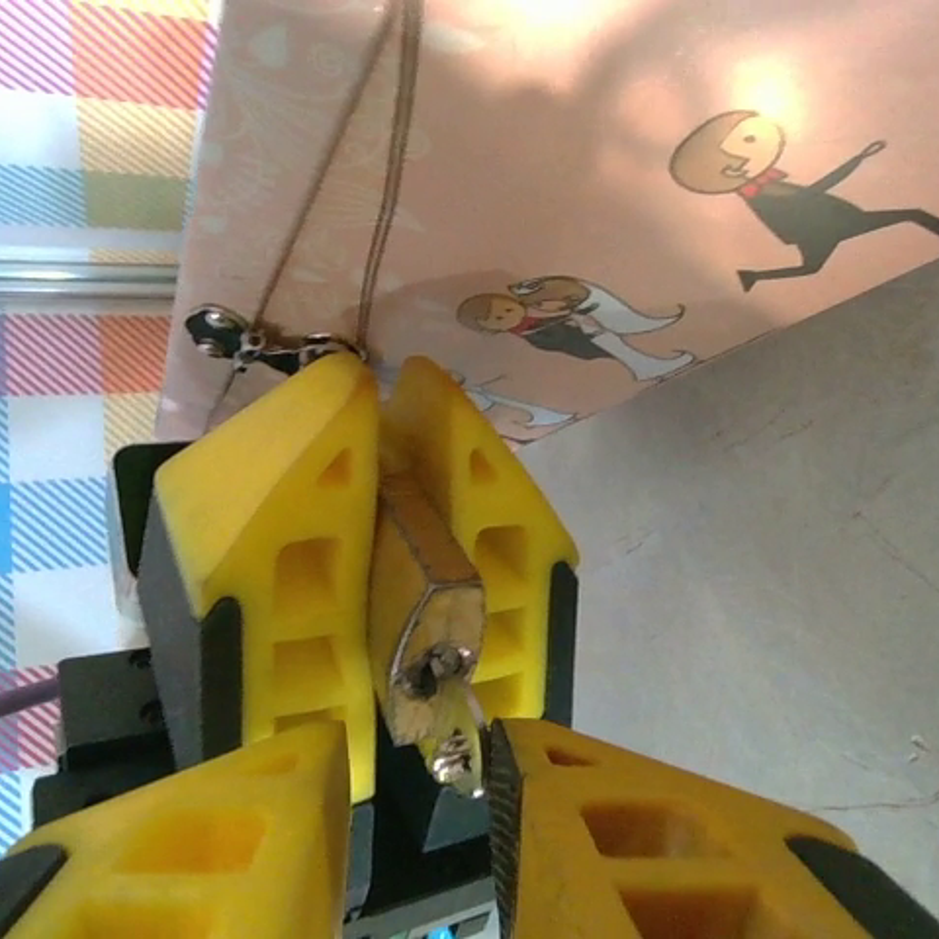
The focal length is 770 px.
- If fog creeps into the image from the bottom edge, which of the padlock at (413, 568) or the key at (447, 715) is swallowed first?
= the key
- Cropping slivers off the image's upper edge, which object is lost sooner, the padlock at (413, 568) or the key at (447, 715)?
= the padlock
